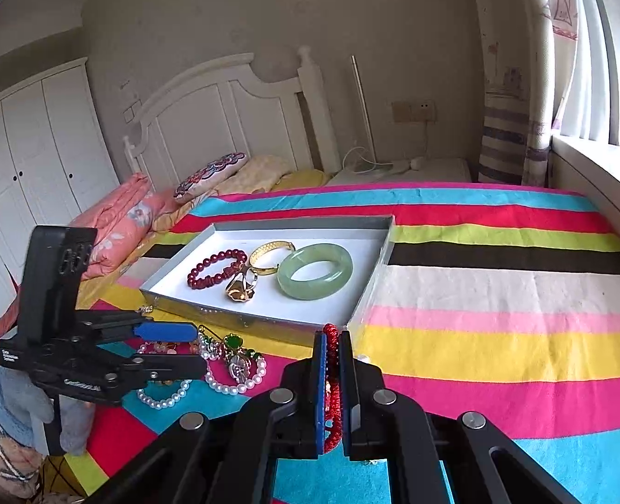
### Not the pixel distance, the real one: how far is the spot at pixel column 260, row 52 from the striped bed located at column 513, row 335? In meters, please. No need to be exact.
1.36m

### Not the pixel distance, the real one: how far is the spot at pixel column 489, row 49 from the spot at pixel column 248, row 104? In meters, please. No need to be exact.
1.02m

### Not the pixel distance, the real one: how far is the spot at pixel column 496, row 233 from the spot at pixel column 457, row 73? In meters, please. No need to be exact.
0.88m

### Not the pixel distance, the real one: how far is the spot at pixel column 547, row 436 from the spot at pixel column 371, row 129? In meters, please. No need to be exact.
1.10m

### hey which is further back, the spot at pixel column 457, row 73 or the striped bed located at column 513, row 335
the spot at pixel column 457, row 73

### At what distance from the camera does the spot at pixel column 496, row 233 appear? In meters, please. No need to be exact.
0.29m

